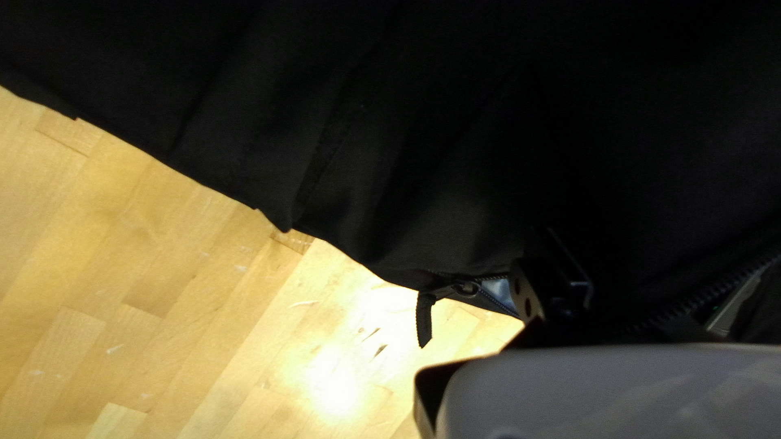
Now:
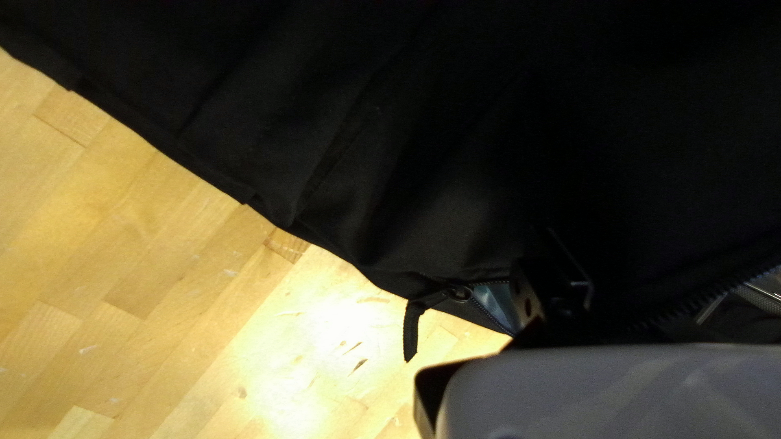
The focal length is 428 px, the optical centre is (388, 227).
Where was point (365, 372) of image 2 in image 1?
[386, 357]
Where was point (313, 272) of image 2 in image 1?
[324, 262]
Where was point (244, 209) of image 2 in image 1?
[246, 206]
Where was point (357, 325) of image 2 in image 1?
[374, 312]
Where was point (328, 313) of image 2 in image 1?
[342, 301]
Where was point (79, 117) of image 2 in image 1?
[77, 128]
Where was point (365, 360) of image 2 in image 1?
[385, 345]
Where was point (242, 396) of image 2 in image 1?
[266, 387]
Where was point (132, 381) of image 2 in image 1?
[159, 377]
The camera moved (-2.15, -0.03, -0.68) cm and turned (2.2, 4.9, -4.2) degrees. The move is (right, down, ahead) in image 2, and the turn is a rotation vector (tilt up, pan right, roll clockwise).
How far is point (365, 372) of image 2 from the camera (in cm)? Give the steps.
Match in image 1: (386, 357)
Lens distortion: small
Without the rotation = (386, 357) rotated by (-2.2, -4.9, 4.2) degrees = (339, 374)
Parallax in x = 339 - 365 = -26 px
Pixels from centre = 339 - 388 = -49 px
Depth = (focal length * move right - pixels from centre * move ahead) / parallax = (428 * (-2.15) - (-49) * (-0.68)) / (-26) = (-920.2 - 33.32) / (-26) = -953.52 / (-26) = 36.7 cm
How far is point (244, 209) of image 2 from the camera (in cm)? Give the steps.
Match in image 1: (246, 206)
Lens distortion: small
Without the rotation = (246, 206) rotated by (-2.2, -4.9, 4.2) degrees = (206, 210)
Parallax in x = 206 - 244 = -38 px
Pixels from centre = 206 - 388 = -182 px
Depth = (focal length * move right - pixels from centre * move ahead) / parallax = (428 * (-2.15) - (-182) * (-0.68)) / (-38) = (-920.2 - 123.76) / (-38) = -1043.96 / (-38) = 27.5 cm
